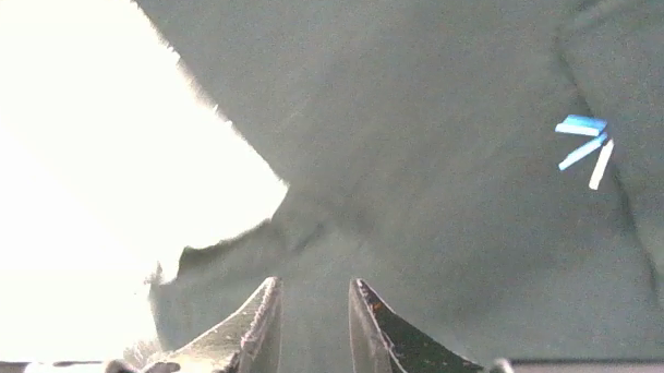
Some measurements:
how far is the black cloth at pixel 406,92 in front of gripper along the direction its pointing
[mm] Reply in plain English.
In the pointing direction, the distance still to close between the jaws and the black cloth at pixel 406,92 is 107 mm.
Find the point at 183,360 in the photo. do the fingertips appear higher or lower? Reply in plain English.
The fingertips are higher in the photo.
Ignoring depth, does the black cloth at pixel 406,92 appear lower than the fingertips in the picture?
No.
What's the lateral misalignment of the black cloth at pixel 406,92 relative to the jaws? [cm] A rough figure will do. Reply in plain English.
The left/right gap between the gripper fingers and the black cloth at pixel 406,92 measures 4 cm to the right.
